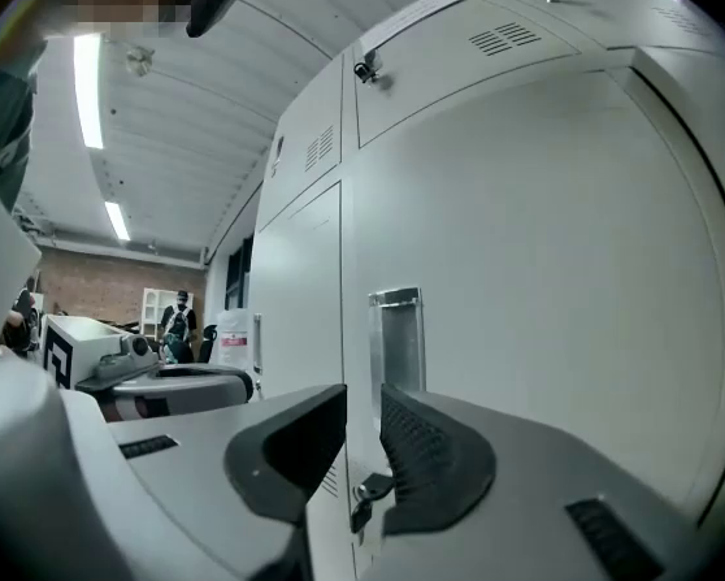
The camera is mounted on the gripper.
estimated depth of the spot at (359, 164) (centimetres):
19.7
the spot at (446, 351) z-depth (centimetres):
14.2
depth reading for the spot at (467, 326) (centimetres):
13.5
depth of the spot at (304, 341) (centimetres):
23.4
